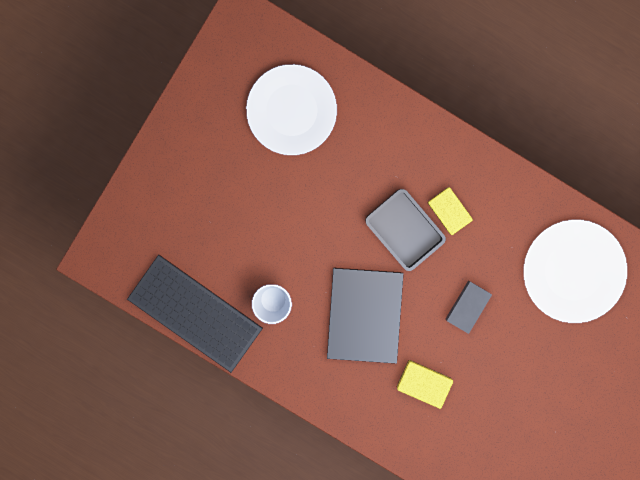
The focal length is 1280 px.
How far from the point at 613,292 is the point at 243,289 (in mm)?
870

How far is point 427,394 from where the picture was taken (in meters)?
2.996

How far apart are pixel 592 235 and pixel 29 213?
5.290ft

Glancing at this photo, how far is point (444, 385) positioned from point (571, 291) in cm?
37.3

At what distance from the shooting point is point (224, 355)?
3014 mm

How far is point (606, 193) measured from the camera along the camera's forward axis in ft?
12.016

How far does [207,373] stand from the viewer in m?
3.689

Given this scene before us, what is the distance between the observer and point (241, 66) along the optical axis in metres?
2.992

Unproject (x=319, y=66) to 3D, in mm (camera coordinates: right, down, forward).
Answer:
(-1, -405, 2992)

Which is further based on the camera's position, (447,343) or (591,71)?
(591,71)

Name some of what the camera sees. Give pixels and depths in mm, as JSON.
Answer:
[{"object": "block", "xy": [468, 307], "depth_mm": 2985}, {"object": "plate", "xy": [575, 271], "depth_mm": 3016}]

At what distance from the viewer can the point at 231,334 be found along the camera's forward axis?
118.48 inches

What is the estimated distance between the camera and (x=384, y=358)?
300.6 cm

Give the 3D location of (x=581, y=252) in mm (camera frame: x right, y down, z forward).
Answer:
(615, 29, 3013)

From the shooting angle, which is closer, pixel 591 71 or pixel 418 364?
pixel 418 364

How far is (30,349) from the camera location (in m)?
3.684

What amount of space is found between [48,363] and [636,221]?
173.7 cm
